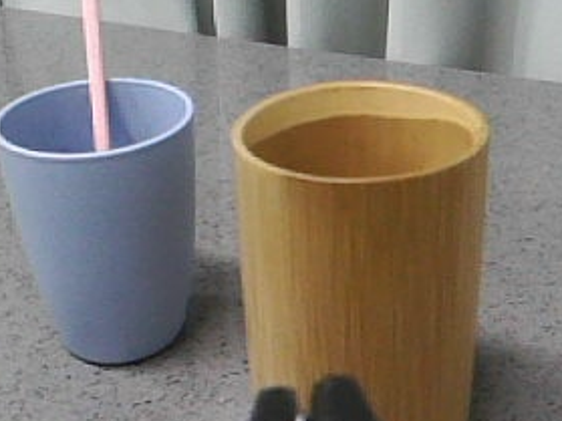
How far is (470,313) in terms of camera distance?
1.069 feet

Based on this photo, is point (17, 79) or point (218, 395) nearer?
point (218, 395)

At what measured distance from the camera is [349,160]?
1.172 feet

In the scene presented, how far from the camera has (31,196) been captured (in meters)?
0.376

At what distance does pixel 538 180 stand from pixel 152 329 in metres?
0.253

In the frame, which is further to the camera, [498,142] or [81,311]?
[498,142]

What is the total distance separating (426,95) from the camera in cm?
34.1

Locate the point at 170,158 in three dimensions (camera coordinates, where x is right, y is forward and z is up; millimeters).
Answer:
(-42, 377, 20)

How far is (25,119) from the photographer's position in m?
0.410

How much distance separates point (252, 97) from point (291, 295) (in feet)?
1.248

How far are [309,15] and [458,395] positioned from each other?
48.2cm

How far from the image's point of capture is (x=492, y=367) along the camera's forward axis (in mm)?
410

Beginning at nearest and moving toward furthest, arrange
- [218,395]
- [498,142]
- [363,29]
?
[218,395] < [498,142] < [363,29]

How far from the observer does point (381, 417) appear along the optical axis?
12.85 inches

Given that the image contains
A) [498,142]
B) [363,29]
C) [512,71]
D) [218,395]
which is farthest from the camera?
[363,29]

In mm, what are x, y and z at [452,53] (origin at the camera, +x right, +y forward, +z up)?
(127, 728, 116)

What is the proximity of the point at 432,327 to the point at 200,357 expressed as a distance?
14.1 cm

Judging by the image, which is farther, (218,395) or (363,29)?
(363,29)

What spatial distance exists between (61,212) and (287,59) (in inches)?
15.59

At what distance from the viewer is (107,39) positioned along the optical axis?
0.791m

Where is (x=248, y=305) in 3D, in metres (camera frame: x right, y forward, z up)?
(-0.011, 0.338, -0.032)

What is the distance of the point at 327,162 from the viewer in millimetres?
355

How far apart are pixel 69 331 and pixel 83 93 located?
0.330 feet
